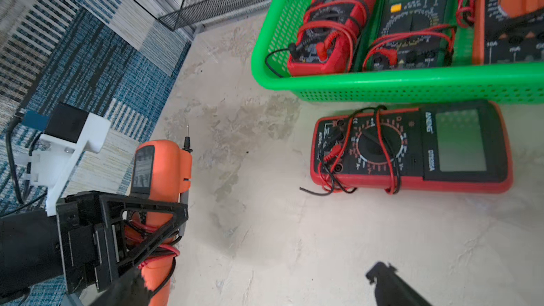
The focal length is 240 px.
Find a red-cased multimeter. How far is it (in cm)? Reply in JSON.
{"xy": [338, 12], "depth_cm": 31.5}
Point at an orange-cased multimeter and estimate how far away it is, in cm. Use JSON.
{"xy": [511, 38], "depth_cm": 23.8}
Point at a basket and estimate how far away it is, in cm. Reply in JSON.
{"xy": [518, 82], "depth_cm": 17.8}
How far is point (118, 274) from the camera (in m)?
0.176
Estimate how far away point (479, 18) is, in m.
0.256
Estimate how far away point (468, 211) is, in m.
0.237
